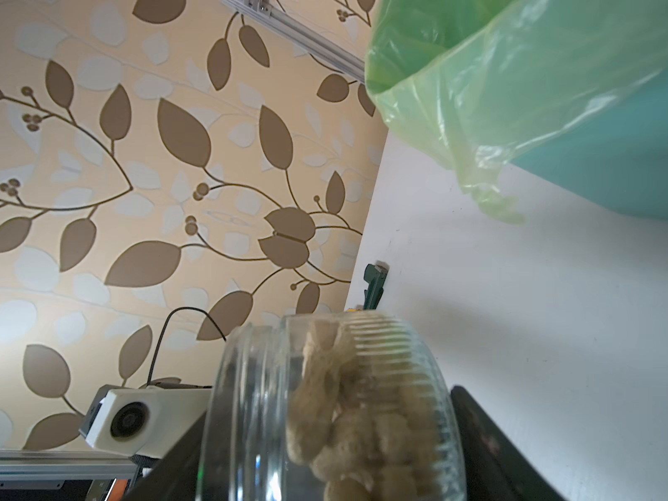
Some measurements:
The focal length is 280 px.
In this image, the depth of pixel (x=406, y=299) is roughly 19.9 inches.
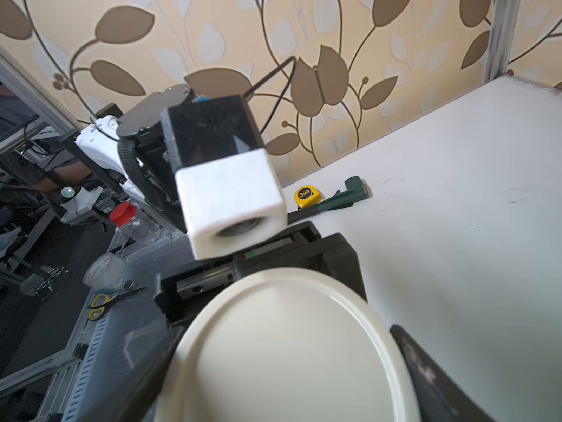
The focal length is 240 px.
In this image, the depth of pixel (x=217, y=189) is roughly 2.9 inches.
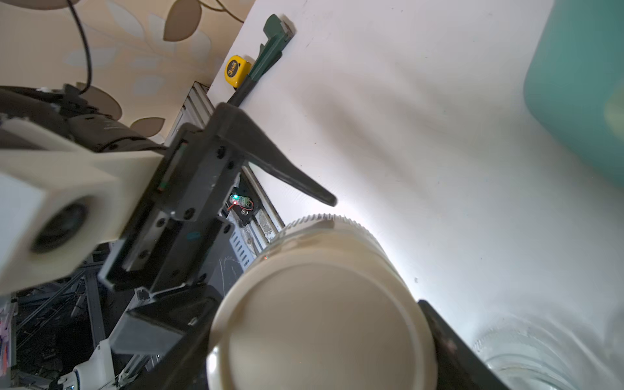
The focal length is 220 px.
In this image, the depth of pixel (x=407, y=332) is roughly 3.3 inches.
